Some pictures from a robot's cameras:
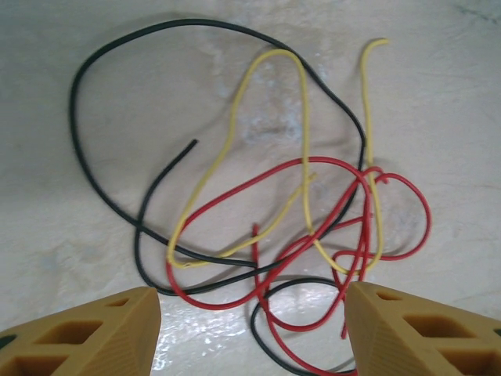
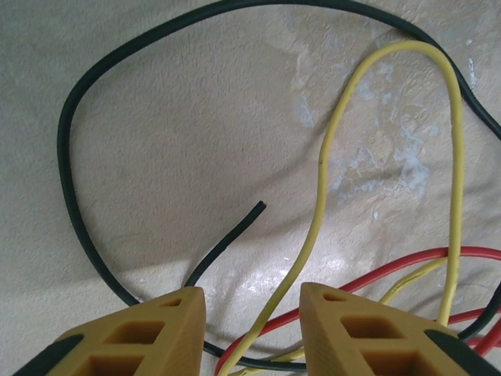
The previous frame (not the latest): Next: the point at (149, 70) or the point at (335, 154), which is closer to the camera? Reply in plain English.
Between the point at (149, 70) and the point at (335, 154), the one more in the foreground is the point at (149, 70).
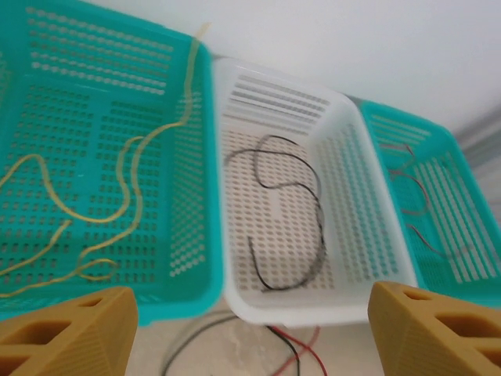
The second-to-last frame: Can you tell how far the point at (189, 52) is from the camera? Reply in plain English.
Looking through the camera, the point at (189, 52) is about 9.7 centimetres away.
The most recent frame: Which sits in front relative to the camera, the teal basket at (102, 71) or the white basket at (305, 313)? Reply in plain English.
Between the teal basket at (102, 71) and the white basket at (305, 313), the one more in the foreground is the white basket.
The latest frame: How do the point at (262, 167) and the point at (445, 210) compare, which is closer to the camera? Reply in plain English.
The point at (262, 167) and the point at (445, 210) differ in depth, and the closer of them is the point at (262, 167).
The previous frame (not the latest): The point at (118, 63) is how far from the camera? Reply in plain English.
Measured from the camera, the point at (118, 63) is 9.4 centimetres away.
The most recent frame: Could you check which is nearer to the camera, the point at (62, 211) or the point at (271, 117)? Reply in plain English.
The point at (62, 211) and the point at (271, 117) differ in depth, and the closer of them is the point at (62, 211).
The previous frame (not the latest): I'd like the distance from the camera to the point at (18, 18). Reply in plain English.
The camera is separated from the point at (18, 18) by 8.6 centimetres.
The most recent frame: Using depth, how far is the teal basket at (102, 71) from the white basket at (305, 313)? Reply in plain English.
The distance separating the teal basket at (102, 71) and the white basket at (305, 313) is roughly 40.0 centimetres.
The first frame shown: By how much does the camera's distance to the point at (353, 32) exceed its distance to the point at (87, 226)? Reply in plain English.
The extra depth of the point at (353, 32) over the point at (87, 226) is 4.3 centimetres.
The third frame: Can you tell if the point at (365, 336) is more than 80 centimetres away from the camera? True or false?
False.
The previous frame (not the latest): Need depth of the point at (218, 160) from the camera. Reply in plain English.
Measured from the camera, the point at (218, 160) is 10.6 centimetres away.
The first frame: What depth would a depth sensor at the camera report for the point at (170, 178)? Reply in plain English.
Relative to the camera, the point at (170, 178) sits at a depth of 17.4 centimetres.
